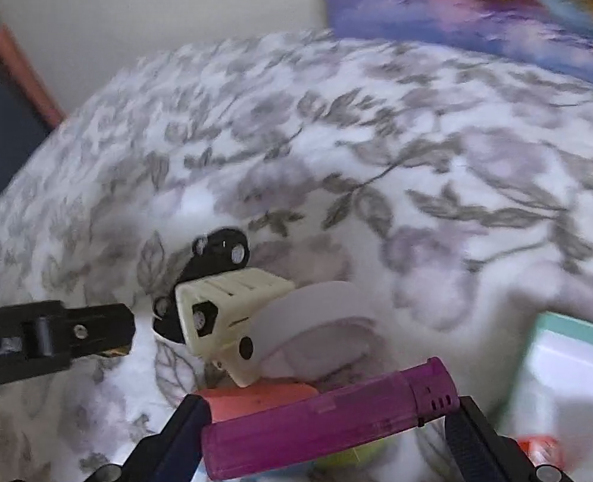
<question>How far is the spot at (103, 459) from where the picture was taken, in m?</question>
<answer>About 0.170 metres</answer>
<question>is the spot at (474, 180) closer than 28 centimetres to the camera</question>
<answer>Yes</answer>
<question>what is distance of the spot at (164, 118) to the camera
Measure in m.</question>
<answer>About 0.394 metres</answer>
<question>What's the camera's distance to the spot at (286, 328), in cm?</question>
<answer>About 13.8 centimetres</answer>
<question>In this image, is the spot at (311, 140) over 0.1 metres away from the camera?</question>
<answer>Yes</answer>
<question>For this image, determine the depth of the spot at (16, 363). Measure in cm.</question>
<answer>About 7.2 centimetres</answer>
